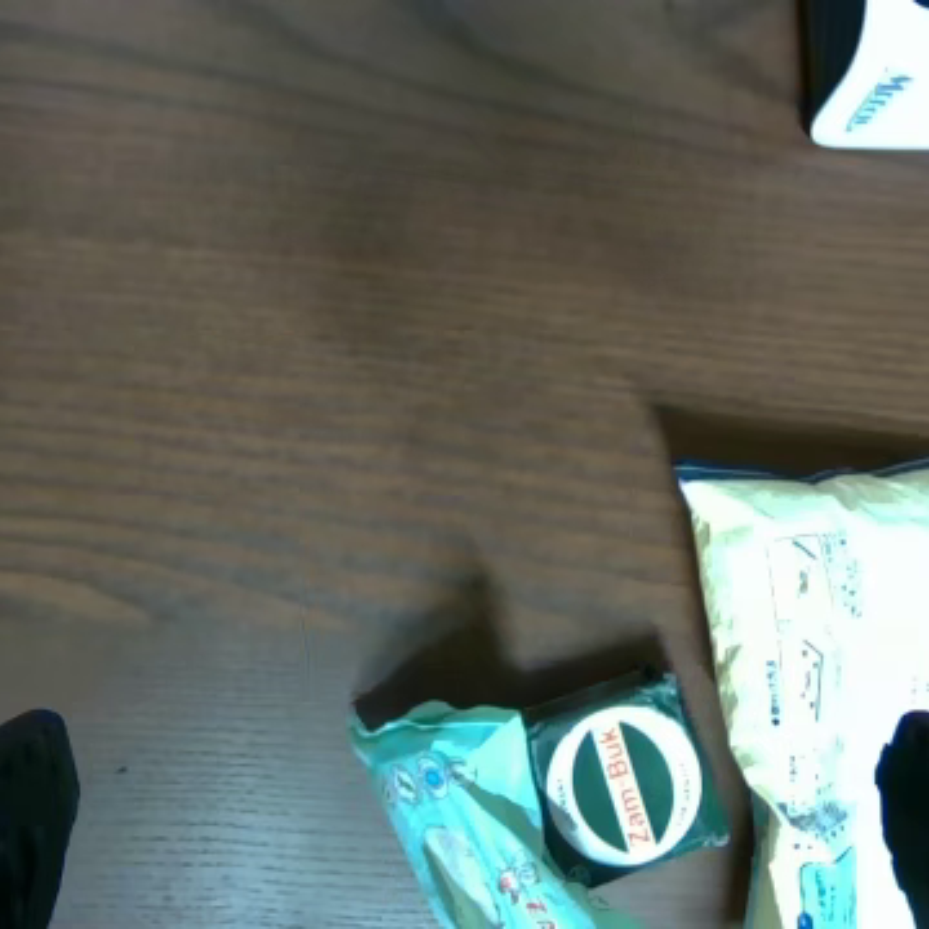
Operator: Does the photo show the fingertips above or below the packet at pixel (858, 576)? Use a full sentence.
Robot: The fingertips appear below the packet at pixel (858, 576) in the photo.
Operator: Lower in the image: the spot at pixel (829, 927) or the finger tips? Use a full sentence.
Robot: The spot at pixel (829, 927) is lower in the image.
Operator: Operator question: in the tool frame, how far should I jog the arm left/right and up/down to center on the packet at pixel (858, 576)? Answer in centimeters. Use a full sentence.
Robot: The gripper should go 13 cm to the right and 8 cm down.
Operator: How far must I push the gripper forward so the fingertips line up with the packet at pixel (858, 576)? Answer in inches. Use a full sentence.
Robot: The forward distance from the fingertips along the approach axis to the packet at pixel (858, 576) is 6 in.
